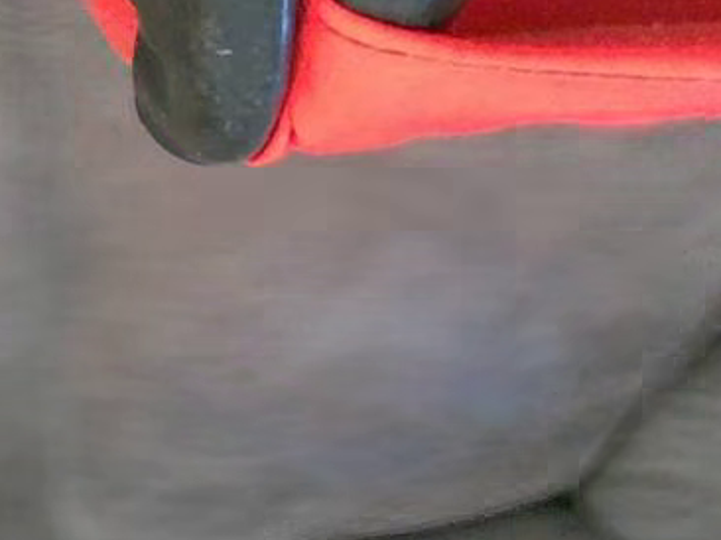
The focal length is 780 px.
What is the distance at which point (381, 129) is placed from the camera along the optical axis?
0.080 metres

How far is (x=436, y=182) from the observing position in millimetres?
409

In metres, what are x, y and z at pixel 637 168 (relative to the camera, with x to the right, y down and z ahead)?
(0.151, -0.057, 0.444)

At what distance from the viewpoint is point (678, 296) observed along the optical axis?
1.738 feet

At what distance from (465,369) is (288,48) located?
46.2 cm

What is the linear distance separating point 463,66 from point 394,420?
1.594 feet

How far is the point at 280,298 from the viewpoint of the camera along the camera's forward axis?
0.430 m

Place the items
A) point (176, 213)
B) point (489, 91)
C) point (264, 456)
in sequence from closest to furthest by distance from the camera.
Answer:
point (489, 91) < point (176, 213) < point (264, 456)

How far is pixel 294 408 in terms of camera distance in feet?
1.641

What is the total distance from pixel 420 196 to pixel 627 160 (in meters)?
0.119

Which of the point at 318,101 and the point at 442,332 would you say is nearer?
the point at 318,101

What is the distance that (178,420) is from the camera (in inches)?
19.15

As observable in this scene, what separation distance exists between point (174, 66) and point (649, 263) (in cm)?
46.7

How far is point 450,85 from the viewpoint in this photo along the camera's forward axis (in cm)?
7.0

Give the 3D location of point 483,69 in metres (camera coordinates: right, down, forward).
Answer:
(0.011, -0.017, 0.068)

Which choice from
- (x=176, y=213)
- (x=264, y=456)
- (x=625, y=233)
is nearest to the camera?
(x=176, y=213)

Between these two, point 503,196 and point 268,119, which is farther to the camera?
point 503,196

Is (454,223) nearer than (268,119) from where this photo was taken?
No

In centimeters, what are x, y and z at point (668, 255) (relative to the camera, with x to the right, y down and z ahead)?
(18.5, -1.0, 49.6)

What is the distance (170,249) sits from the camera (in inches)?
15.59

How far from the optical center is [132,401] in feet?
1.537

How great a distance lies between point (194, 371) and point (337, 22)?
0.414 metres

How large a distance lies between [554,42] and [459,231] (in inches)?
14.28
